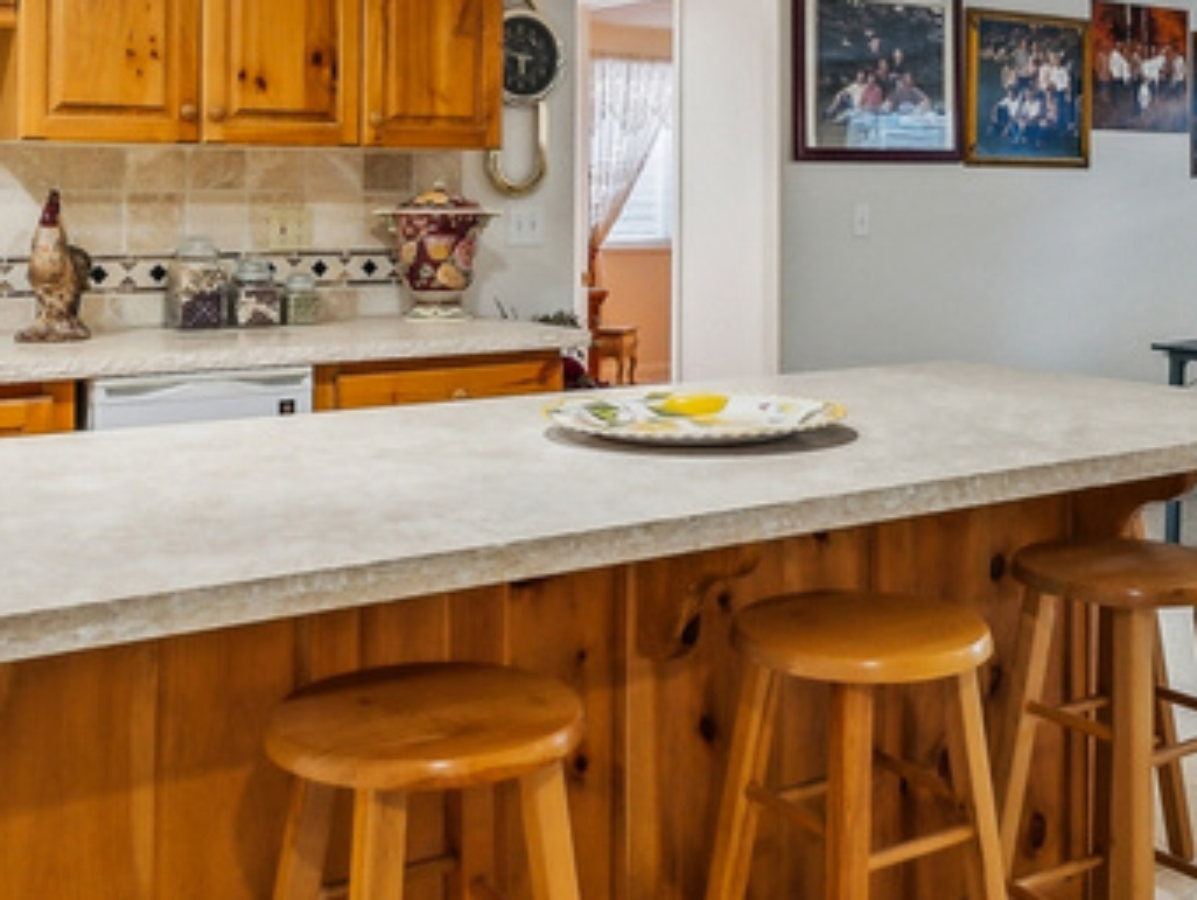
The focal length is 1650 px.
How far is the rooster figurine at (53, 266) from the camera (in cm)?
367.2
